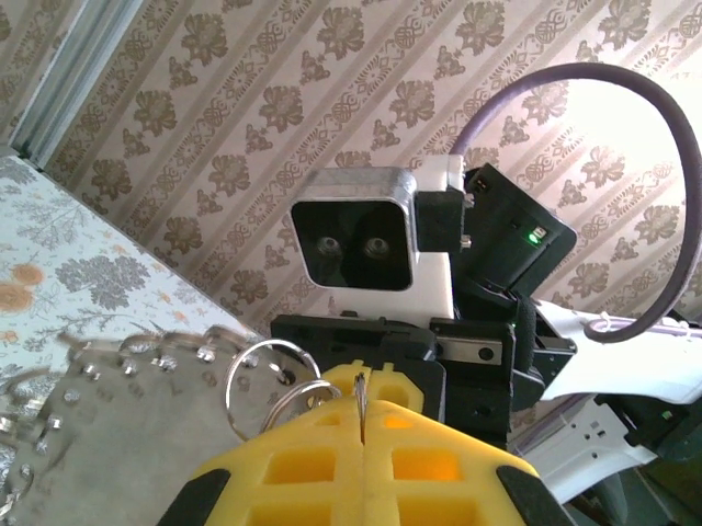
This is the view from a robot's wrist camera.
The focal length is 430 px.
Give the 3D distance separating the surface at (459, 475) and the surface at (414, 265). 9.5 centimetres
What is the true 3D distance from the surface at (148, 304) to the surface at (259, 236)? 20.9 centimetres
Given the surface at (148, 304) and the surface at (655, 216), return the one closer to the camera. The surface at (148, 304)
